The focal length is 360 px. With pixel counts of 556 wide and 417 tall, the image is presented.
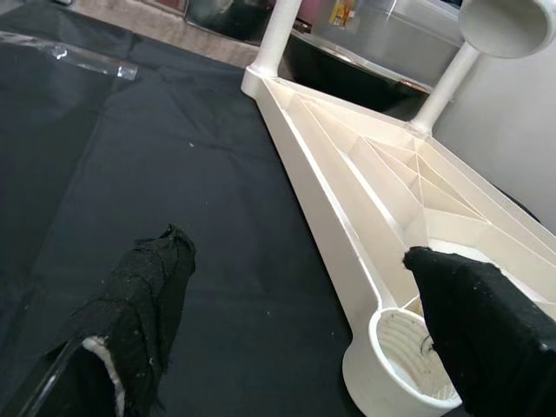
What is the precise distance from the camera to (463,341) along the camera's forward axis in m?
0.077

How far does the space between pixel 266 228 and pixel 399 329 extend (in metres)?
0.130

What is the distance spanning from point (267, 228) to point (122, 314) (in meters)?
0.231

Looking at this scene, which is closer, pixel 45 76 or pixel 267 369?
pixel 267 369

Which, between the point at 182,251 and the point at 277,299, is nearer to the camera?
the point at 182,251

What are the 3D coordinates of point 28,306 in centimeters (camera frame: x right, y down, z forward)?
(-12.1, 4.6, 16.8)

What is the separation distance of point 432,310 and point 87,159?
276mm

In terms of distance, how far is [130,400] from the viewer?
2.48 inches

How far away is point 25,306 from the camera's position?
0.168 m

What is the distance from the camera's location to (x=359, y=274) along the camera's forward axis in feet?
0.789

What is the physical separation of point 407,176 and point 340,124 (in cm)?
12.5

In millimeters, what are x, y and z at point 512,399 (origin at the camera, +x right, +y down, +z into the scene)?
(42, 35, 64)

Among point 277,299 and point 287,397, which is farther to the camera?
point 277,299

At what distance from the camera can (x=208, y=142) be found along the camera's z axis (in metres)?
0.381

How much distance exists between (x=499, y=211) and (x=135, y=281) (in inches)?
21.11

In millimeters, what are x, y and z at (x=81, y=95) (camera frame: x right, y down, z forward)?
(-203, -116, 357)

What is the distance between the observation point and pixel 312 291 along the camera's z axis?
25.2 cm

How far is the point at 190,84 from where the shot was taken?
50.5 centimetres

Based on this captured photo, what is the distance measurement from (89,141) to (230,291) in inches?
7.34

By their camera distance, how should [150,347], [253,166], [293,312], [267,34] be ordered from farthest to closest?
[267,34] > [253,166] > [293,312] > [150,347]

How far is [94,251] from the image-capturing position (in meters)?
0.209

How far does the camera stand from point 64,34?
484 mm

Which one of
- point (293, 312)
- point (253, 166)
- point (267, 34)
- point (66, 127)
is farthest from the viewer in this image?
point (267, 34)
